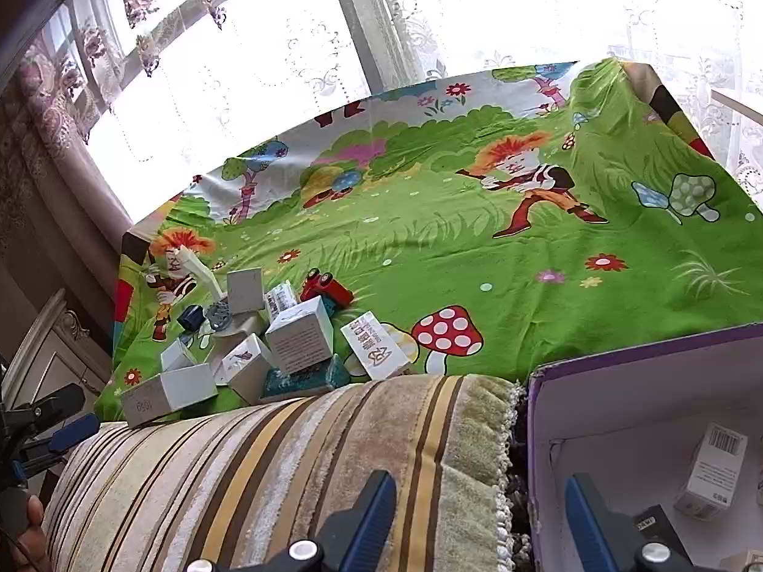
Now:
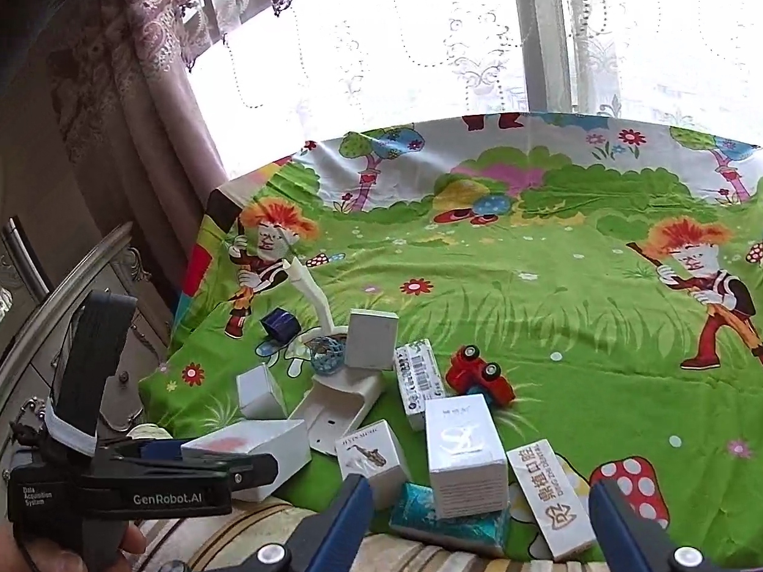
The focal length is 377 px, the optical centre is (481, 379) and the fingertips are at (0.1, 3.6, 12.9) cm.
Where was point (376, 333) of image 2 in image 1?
[247, 284]
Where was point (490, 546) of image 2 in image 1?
[323, 389]
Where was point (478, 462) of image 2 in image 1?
[295, 319]
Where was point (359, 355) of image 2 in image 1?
[238, 303]
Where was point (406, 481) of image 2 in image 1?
[272, 368]
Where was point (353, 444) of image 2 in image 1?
[232, 355]
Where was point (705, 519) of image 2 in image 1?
[518, 334]
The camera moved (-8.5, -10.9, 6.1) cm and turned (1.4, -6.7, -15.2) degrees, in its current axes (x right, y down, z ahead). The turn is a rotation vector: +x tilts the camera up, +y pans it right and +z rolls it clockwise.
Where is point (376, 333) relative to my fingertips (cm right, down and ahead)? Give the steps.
Same point in image 1: (247, 284)
Lens distortion: too large to triangulate
Depth ≈ 29.1 cm
Right of the camera ≈ -8.4 cm
Down from the camera ≈ -3.6 cm
Offset = (right, down, depth) - fingertips = (-8.4, -3.6, 29.1) - (0.1, 3.6, 12.9) = (-8.5, -7.2, 16.2) cm
Would the fingertips close on that exact spot? no
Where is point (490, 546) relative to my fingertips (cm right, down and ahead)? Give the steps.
Same point in image 1: (323, 389)
Lens distortion: too large to triangulate
Depth ≈ 20.2 cm
Right of the camera ≈ 0.5 cm
Down from the camera ≈ 9.6 cm
Offset = (right, down, depth) - fingertips = (0.5, 9.6, 20.2) - (0.1, 3.6, 12.9) = (0.4, 6.0, 7.3) cm
Would the fingertips close on that exact spot? no
